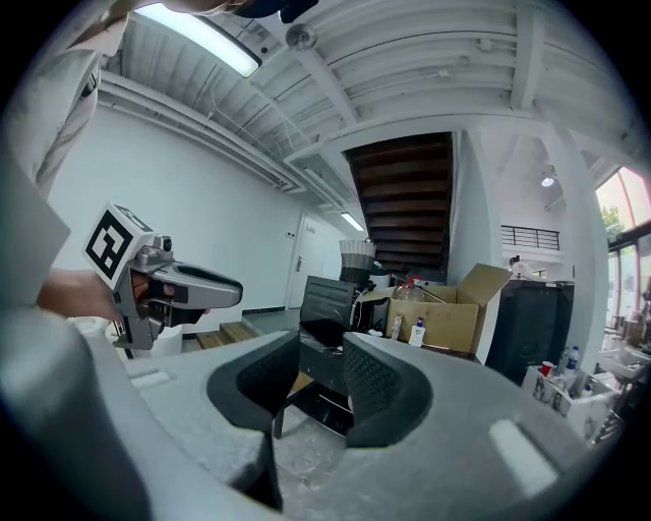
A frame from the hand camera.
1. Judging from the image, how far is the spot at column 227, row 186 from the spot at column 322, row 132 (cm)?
Straight-line distance, the spot at column 227, row 186 to the spot at column 322, row 132: 150.7cm.
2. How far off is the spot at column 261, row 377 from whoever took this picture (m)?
The depth of the spot at column 261, row 377 is 0.064m.
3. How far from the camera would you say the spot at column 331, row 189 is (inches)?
The camera sees the spot at column 331, row 189 at a depth of 99.1in.
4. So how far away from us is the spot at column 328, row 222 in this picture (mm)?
In this image, the depth of the spot at column 328, row 222 is roughly 3953mm.
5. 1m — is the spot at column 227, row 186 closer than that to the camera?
no
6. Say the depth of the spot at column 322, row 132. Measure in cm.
The depth of the spot at column 322, row 132 is 168.1cm.
